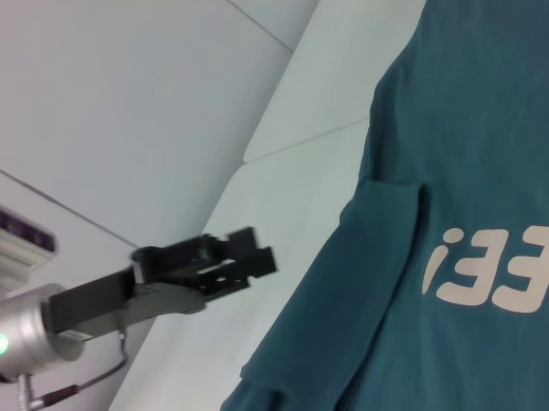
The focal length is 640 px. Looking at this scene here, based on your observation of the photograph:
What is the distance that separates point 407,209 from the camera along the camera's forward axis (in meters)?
0.474

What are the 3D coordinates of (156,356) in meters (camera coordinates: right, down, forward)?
(-0.142, 0.182, 0.783)

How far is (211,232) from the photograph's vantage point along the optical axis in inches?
33.84

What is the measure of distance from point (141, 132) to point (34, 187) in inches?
6.15

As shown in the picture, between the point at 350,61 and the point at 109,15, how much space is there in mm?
348

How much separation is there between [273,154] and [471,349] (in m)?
0.491

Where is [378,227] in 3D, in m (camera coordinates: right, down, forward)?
(0.080, 0.017, 0.493)

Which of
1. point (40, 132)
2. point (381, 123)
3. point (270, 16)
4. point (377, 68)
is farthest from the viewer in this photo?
point (270, 16)

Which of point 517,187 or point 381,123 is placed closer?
point 517,187

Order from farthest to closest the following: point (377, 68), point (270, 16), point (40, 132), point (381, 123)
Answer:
point (270, 16) → point (40, 132) → point (377, 68) → point (381, 123)

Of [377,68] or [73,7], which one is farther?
[73,7]

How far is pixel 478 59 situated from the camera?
1.703 feet

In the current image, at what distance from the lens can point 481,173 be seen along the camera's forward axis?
1.430 ft

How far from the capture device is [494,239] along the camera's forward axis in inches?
15.49

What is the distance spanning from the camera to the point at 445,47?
1.897ft

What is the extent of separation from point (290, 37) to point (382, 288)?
64.1 cm

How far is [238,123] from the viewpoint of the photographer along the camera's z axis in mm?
959

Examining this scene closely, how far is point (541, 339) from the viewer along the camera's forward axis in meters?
0.327

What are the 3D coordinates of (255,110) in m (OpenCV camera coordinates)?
(-0.029, -0.145, 0.971)

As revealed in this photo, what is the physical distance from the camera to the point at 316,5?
103.1 centimetres

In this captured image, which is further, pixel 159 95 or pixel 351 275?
pixel 159 95

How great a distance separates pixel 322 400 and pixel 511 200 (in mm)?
187

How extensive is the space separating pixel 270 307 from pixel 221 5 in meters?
0.539
